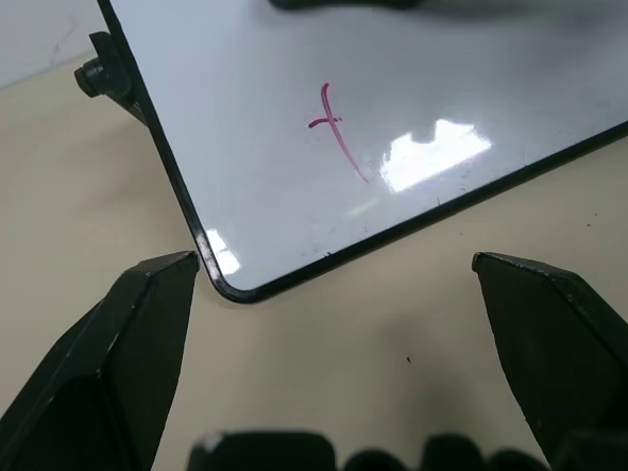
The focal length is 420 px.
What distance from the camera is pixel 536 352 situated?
0.080 metres

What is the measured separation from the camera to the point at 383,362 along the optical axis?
136mm

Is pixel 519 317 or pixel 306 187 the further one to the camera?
pixel 306 187

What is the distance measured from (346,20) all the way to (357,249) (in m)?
0.097

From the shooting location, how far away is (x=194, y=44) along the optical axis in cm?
17.2

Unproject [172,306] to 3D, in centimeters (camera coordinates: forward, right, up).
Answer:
(8.2, -2.8, -1.4)

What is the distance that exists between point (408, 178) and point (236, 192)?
0.066 meters

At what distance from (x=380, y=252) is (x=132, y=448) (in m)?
0.110

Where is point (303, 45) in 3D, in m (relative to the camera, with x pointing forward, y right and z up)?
(0.171, -0.004, 0.078)

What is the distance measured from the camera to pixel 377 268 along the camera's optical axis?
0.155 meters

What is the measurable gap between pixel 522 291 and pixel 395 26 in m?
0.132

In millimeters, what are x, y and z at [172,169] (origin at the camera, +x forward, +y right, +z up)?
(163, -55, 26)

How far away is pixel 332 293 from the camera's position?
6.01 inches

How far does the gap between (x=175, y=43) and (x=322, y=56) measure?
0.203ft

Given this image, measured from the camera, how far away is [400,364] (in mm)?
133

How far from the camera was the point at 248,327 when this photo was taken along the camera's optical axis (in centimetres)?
15.0

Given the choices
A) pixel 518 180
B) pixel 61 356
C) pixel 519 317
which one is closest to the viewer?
pixel 61 356

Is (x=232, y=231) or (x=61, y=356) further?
(x=232, y=231)

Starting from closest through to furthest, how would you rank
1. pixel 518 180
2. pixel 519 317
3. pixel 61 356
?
1. pixel 61 356
2. pixel 519 317
3. pixel 518 180

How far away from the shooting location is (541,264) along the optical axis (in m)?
0.086

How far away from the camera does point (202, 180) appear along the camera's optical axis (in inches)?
6.35

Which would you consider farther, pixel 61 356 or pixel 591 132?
pixel 591 132
